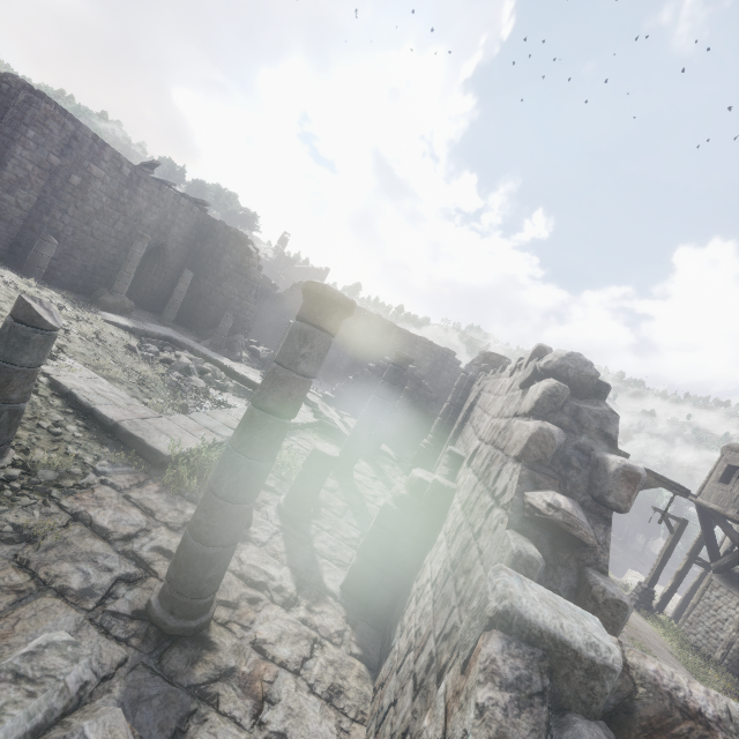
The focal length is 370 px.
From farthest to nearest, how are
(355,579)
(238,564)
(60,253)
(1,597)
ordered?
(60,253), (355,579), (238,564), (1,597)

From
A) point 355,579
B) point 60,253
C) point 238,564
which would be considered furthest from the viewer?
point 60,253

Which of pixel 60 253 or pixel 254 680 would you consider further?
pixel 60 253

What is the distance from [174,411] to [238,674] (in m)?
7.33

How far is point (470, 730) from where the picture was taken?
1.15m

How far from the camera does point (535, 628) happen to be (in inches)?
54.9

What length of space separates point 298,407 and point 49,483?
395cm

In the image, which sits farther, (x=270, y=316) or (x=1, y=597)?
(x=270, y=316)

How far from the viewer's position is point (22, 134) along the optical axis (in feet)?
44.7

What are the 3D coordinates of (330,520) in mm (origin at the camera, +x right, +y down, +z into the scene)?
(-838, 3266, 8008)

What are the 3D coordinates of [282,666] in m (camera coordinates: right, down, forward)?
(-0.98, 3.33, 4.14)

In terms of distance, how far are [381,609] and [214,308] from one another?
21.4 metres

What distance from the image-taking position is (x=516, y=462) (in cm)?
329

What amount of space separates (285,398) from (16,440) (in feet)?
15.1

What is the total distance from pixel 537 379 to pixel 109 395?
8.14 meters

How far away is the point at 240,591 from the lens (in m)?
4.93

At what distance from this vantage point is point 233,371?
1606cm

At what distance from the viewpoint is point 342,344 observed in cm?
3142

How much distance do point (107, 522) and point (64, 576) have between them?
1048mm

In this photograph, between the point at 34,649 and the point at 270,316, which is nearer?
the point at 34,649

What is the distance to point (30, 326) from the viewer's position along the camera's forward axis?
15.0 ft

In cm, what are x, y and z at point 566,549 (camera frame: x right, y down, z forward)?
(144, 131, 270)

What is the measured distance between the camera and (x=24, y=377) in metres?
4.71
